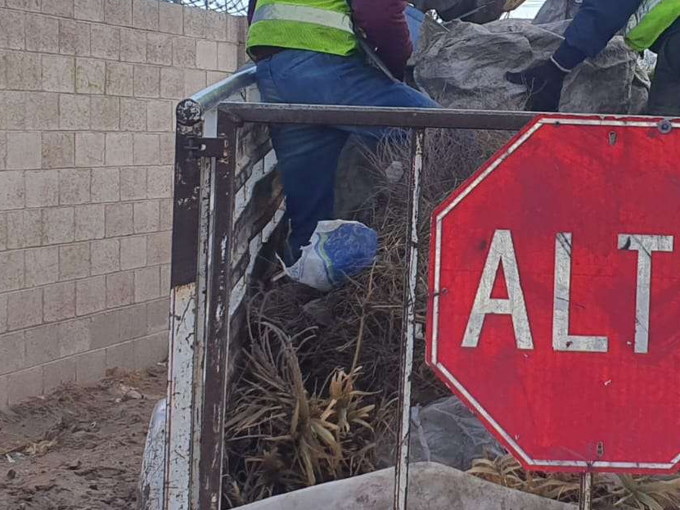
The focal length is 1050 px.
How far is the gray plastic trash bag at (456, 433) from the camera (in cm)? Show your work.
Edges: (409, 451), (504, 451)
Physical size: about 26.0 cm
Apparent size = 504 - 409 = 95 px
Depth = focal length * physical size / apparent size = 1050 * 26.0 / 95 = 287.4 cm
